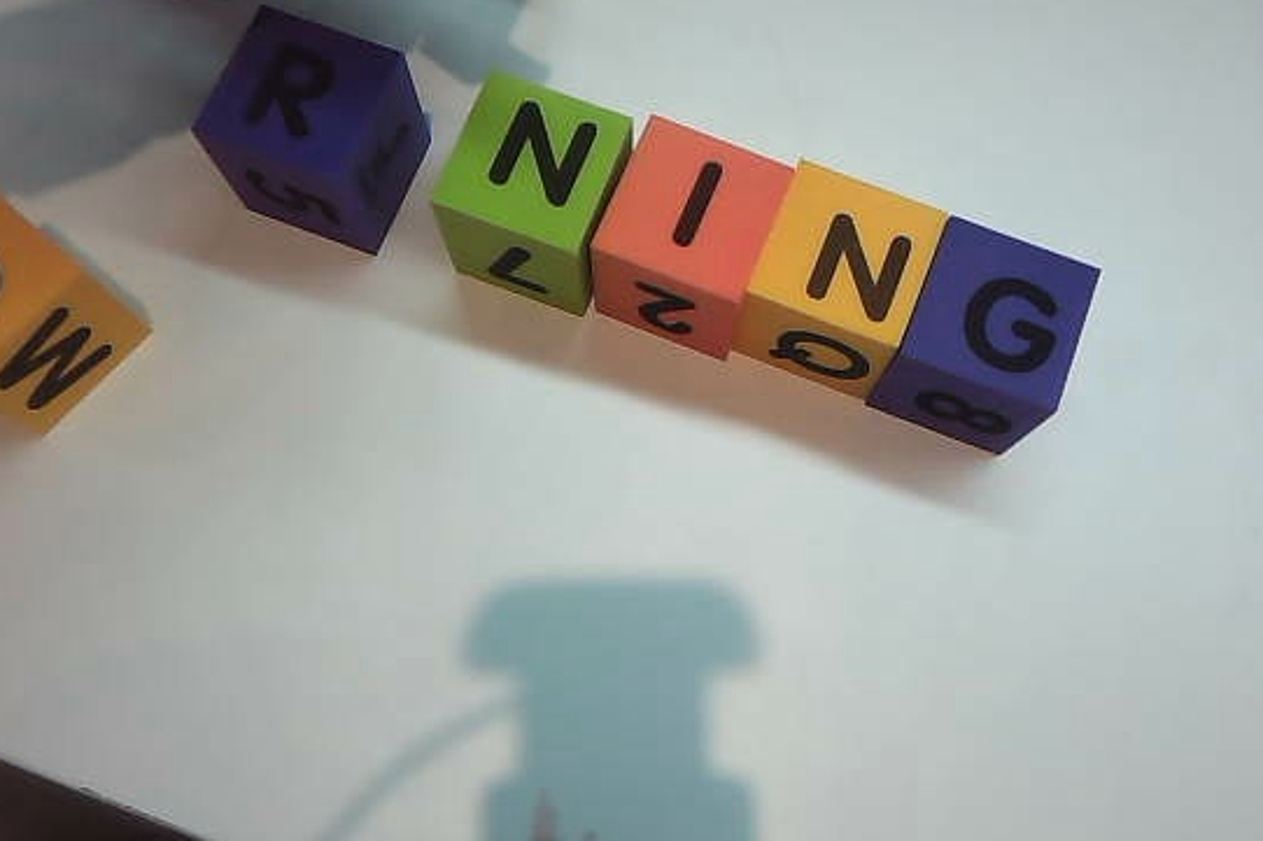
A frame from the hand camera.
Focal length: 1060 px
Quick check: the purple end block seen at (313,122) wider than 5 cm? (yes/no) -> Yes.
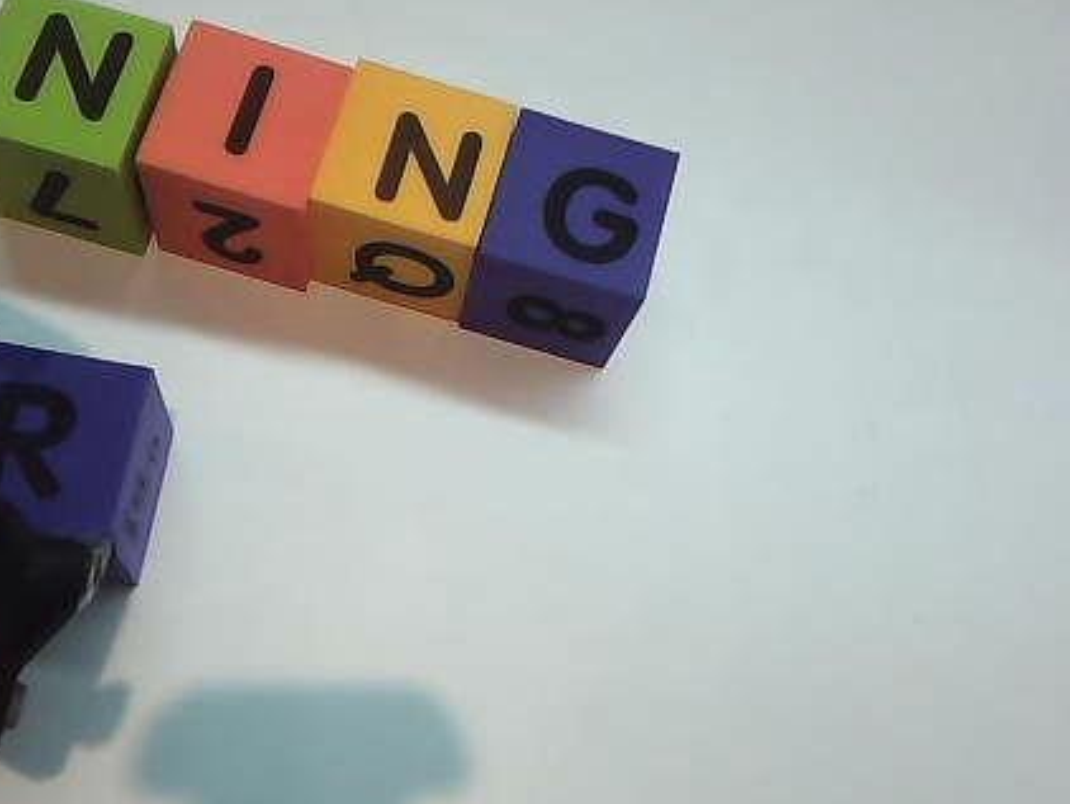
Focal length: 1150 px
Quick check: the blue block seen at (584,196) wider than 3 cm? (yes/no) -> Yes.
